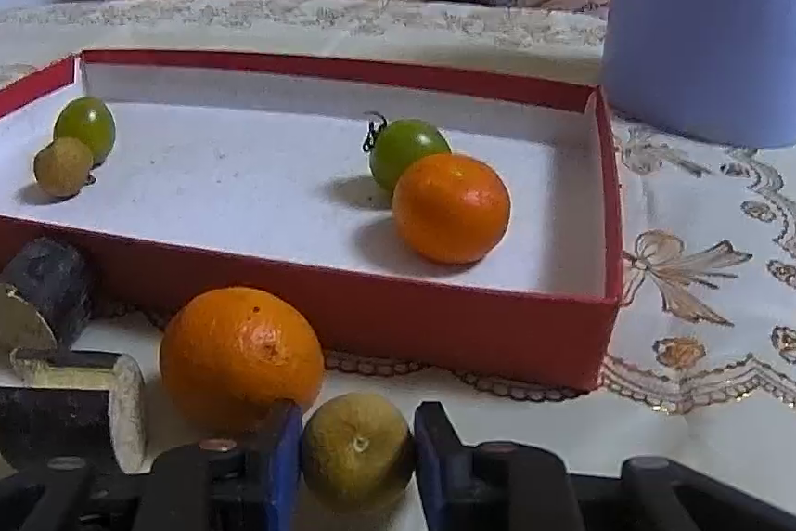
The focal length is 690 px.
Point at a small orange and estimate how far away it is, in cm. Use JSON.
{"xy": [452, 205], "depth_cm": 23.8}
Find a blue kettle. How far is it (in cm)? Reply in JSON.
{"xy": [720, 37], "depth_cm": 34.6}
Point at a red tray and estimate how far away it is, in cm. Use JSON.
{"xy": [236, 171], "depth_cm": 32.4}
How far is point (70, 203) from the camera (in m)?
0.300
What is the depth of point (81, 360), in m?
0.165
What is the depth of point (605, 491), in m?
0.090
